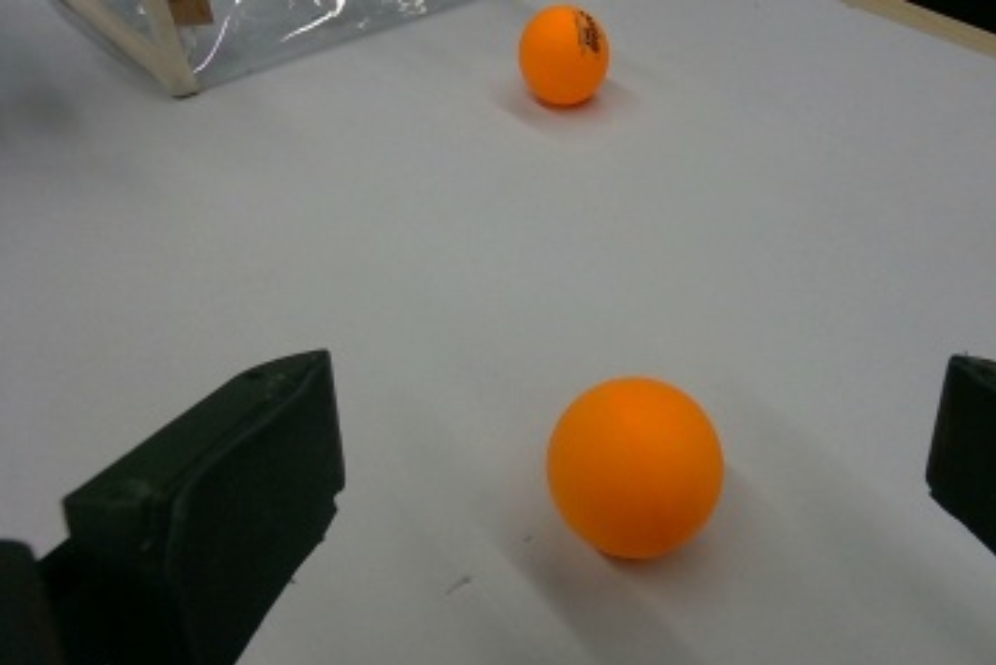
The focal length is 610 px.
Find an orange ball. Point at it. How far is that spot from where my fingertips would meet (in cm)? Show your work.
Where the fingertips would meet: pixel (631, 371), depth: about 11.2 cm
Orange ball: pixel (635, 455), depth: about 12.4 cm
Forward = object depth - fingertip depth = 12.4 - 11.2 = 1.2 cm
Right of the fingertips: about 0.2 cm
Down from the fingertips: about 1.8 cm
Straight-line distance = sqrt(forward^2 + right^2 + down^2) = sqrt(1.2^2 + 0.2^2 + 1.8^2) = 2.2 cm
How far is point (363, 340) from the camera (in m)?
0.186
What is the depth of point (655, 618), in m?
0.139
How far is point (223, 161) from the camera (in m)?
0.239
